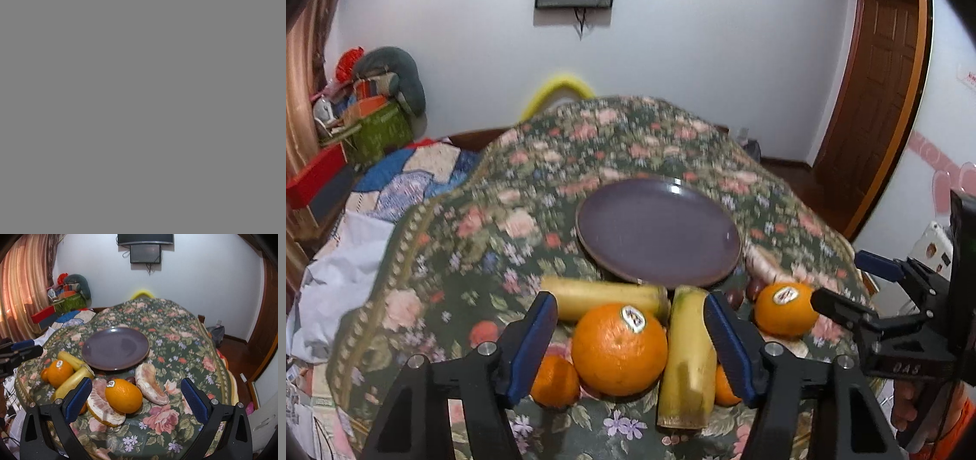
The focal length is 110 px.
greater camera distance (the pomelo segment seen at (104, 406), the spot at pixel (59, 321)): the spot at pixel (59, 321)
camera proximity the floral-covered table seen at (182, 355) vs the spot at pixel (123, 401): the spot at pixel (123, 401)
nearest pick (the spot at pixel (201, 344), the spot at pixel (177, 296)): the spot at pixel (201, 344)
range to the empty purple plate seen at (115, 347): 12.1 inches
the floral-covered table seen at (182, 355) to the empty purple plate seen at (115, 347) straight line: 7.6 inches
the spot at pixel (148, 292) vs the spot at pixel (129, 367) closest: the spot at pixel (129, 367)
straight-line distance the spot at pixel (59, 321) to the spot at pixel (123, 401): 42.5 inches
depth at the spot at pixel (44, 366): 8.9 inches
